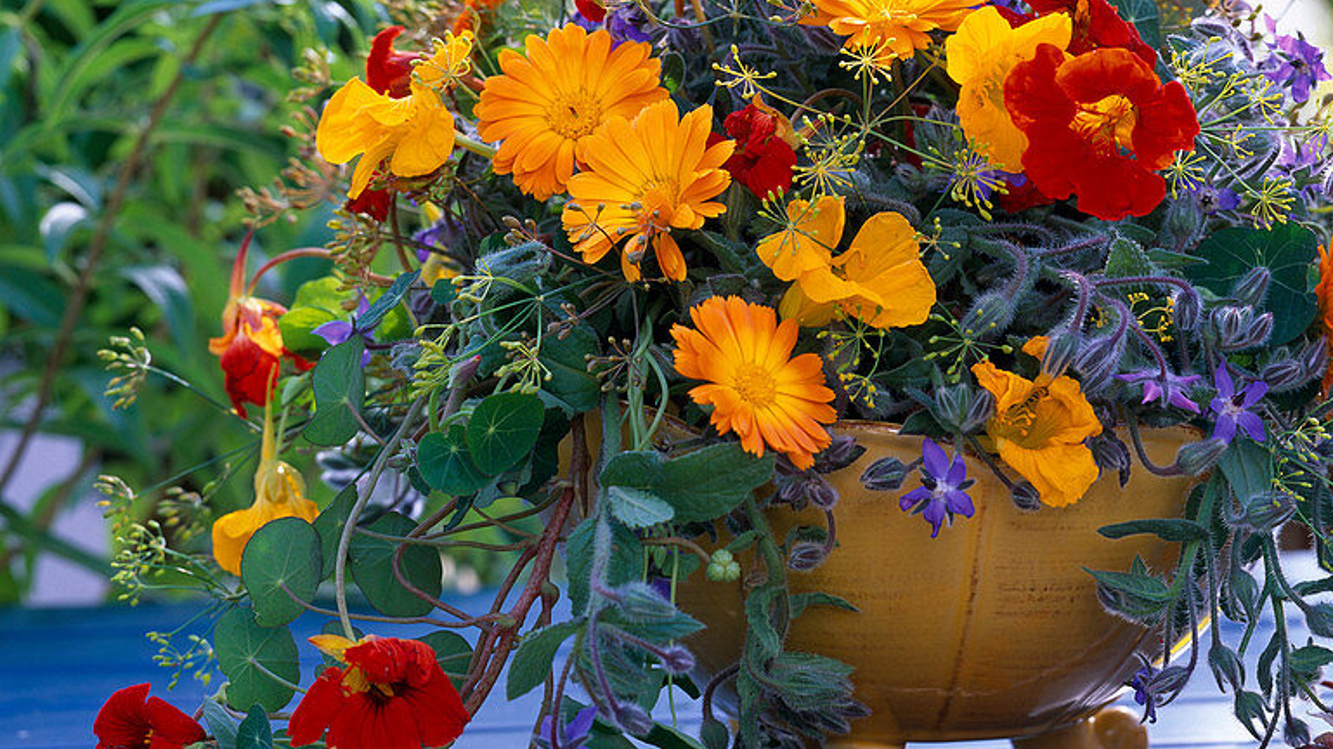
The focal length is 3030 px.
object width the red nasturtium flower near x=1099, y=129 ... 5.0cm
